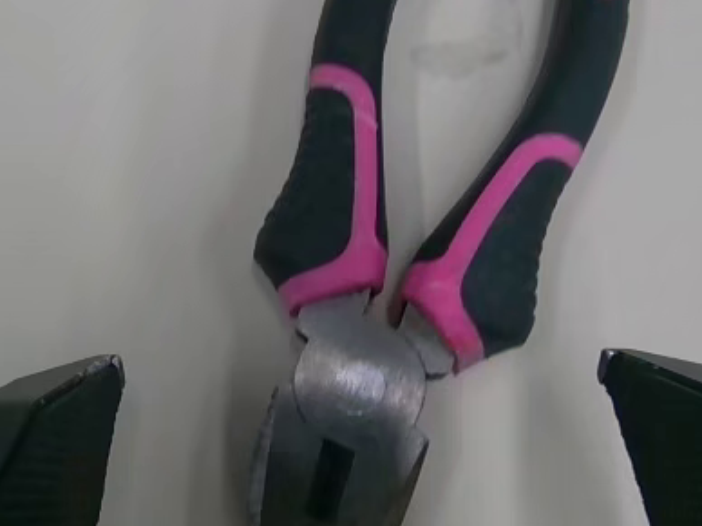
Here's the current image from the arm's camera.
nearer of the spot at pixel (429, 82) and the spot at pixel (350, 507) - The spot at pixel (350, 507)
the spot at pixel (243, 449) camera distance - 0.13 m
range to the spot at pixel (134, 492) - 0.12 m
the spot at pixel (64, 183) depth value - 0.14 m
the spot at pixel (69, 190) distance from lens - 0.14 m
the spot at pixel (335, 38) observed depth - 0.13 m
